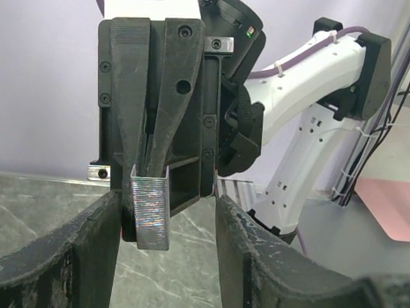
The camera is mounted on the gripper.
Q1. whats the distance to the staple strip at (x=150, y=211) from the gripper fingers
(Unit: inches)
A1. 0.3

